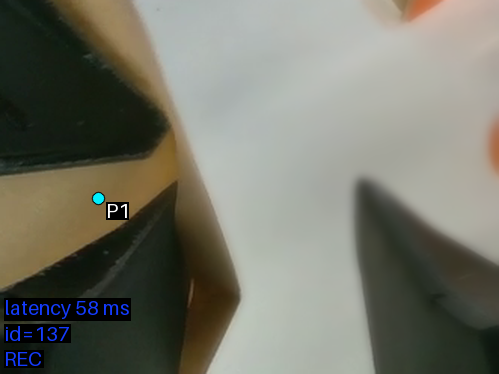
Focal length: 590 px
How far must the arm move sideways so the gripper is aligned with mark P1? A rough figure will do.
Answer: Probably 4 cm left.
